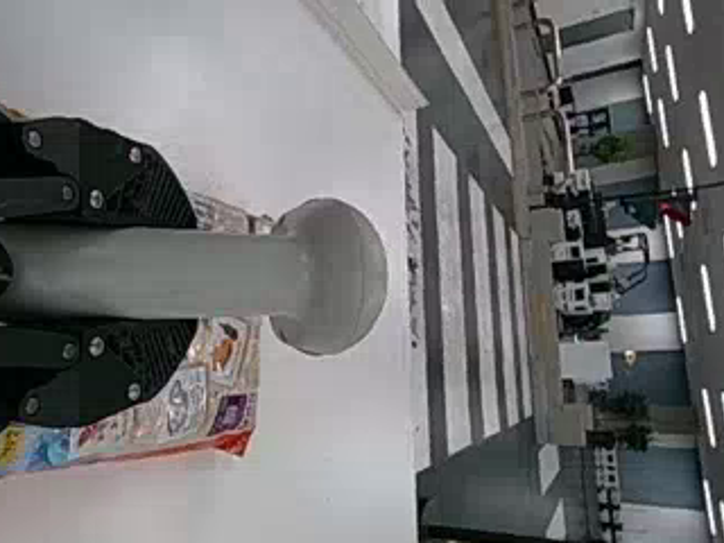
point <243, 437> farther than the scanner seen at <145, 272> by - 0.5 feet
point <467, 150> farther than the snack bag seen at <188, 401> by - 13.6 feet
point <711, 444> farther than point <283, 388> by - 32.8 feet
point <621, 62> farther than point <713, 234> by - 16.5 feet
